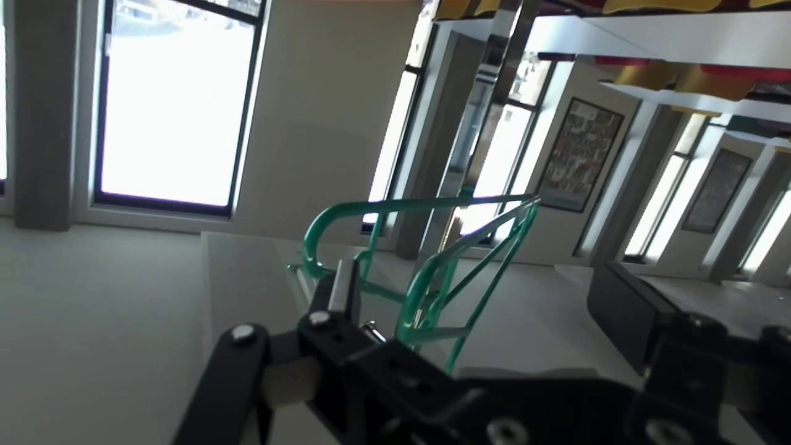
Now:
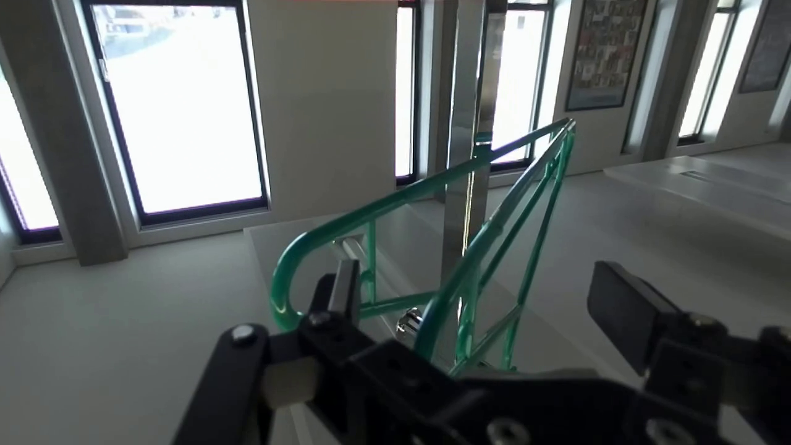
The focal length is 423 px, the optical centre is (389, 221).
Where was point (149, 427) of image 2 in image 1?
[37, 412]
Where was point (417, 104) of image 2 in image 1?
[400, 160]
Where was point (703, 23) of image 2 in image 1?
[661, 160]
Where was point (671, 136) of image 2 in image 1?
[618, 251]
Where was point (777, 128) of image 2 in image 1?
[708, 268]
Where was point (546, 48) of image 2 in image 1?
[526, 143]
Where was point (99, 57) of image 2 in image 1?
[107, 31]
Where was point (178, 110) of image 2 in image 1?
[170, 103]
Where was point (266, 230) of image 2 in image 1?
[223, 239]
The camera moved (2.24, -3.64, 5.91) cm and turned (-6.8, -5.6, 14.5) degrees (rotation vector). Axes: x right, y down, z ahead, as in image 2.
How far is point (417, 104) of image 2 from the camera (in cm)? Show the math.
Match in image 1: (400, 160)
Lens distortion: small
With the camera's turn undone = (400, 160) rotated by (6.8, 5.6, -14.5) degrees = (419, 101)
Disparity in y = 101 - 104 = -3 px, too small to triangulate
Estimated depth ≈ 399.0 cm
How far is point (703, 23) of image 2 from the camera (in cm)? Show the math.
Match in image 1: (661, 160)
Lens distortion: small
With the camera's turn undone = (661, 160) rotated by (6.8, 5.6, -14.5) degrees = (701, 22)
Disparity in x = 701 - 703 = -2 px, too small to triangulate
Estimated depth ≈ 453.2 cm
